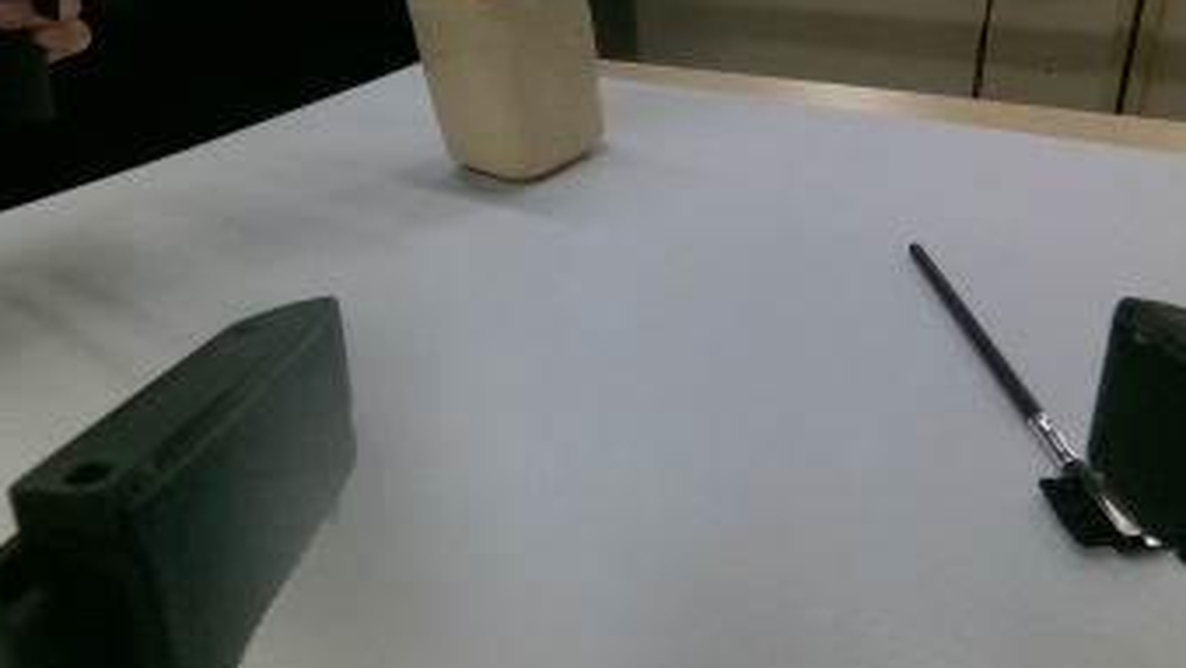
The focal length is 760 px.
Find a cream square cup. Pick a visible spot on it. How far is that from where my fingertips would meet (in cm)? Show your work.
Where the fingertips would meet: pixel (709, 315), depth: about 11.2 cm
Cream square cup: pixel (505, 26), depth: about 39.8 cm
Ahead = object depth - fingertip depth = 39.8 - 11.2 = 28.6 cm
Right of the fingertips: about -8.4 cm
Down from the fingertips: about -13.5 cm
Straight-line distance = sqrt(ahead^2 + right^2 + down^2) = sqrt(28.6^2 + (-8.4)^2 + (-13.5)^2) = 32.7 cm
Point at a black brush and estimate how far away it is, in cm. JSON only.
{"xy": [1100, 526], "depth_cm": 20.0}
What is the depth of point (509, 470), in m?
0.25
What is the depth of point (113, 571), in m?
0.06
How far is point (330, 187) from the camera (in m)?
0.48
